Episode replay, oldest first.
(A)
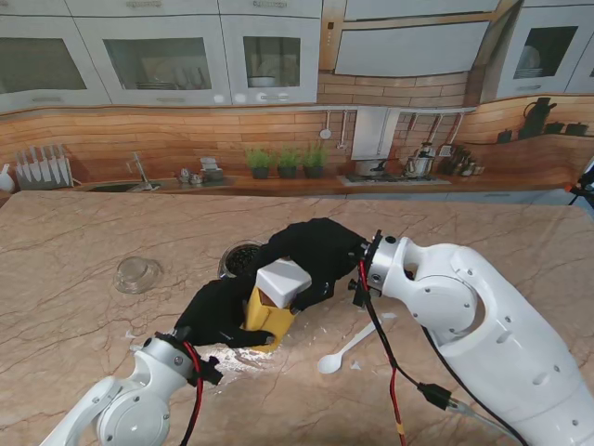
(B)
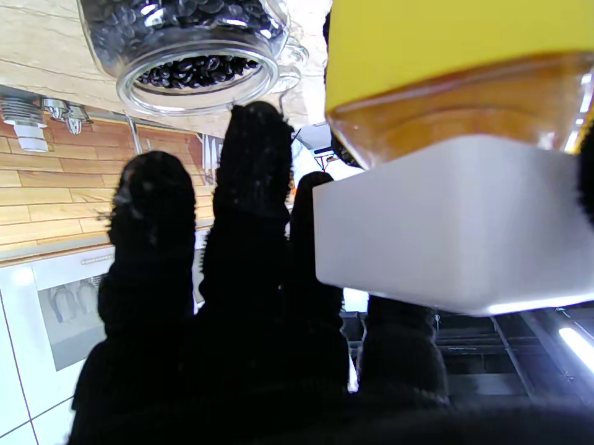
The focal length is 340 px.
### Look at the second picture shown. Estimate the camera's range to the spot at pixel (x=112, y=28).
Somewhere near 6.5 inches.

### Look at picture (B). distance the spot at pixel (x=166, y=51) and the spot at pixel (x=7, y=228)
Somewhere around 18.9 inches.

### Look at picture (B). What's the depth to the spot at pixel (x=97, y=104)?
The depth is 20.4 inches.

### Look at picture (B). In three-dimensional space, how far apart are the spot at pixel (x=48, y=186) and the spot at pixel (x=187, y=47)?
Around 20.4 inches.

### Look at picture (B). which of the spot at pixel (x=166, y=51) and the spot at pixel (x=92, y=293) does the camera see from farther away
My answer is the spot at pixel (x=92, y=293).

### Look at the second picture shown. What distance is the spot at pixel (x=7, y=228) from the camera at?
It's roughly 18.6 inches from the lens.

